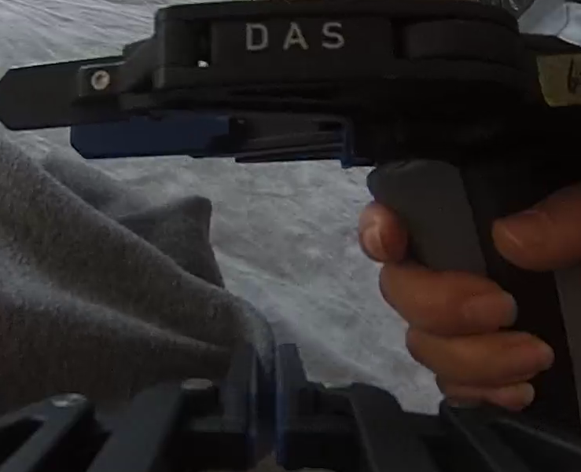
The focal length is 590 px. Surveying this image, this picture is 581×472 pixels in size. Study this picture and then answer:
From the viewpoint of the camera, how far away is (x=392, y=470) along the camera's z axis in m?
0.074

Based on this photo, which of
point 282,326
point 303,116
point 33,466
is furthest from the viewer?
point 282,326

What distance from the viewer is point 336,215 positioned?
454 millimetres

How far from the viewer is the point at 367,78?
0.118 meters

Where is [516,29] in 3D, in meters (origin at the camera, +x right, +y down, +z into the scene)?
(0.052, -0.047, 0.122)

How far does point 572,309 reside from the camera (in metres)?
0.161

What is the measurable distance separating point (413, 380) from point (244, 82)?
0.777 ft

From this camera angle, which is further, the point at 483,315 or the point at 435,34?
the point at 483,315

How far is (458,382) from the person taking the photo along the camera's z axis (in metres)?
0.171

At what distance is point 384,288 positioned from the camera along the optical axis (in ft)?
0.588

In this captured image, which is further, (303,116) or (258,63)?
(303,116)

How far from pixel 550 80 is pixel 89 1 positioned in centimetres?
71.8

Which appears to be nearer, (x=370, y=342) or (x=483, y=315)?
(x=483, y=315)

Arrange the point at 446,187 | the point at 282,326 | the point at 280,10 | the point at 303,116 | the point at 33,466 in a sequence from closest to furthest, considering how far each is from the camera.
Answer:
1. the point at 33,466
2. the point at 280,10
3. the point at 303,116
4. the point at 446,187
5. the point at 282,326

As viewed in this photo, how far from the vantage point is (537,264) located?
152 millimetres

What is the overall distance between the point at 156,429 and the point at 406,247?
10.8 centimetres

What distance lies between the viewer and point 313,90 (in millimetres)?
123

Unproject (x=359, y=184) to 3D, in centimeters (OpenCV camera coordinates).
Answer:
(6.3, -4.6, 53.3)

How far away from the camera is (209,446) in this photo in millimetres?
93

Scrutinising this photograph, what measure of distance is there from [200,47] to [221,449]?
0.080 meters

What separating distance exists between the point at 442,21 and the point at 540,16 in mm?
55

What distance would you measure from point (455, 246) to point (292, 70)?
0.077m

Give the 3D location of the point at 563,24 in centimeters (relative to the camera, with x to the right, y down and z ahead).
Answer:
(7.2, -5.4, 13.5)
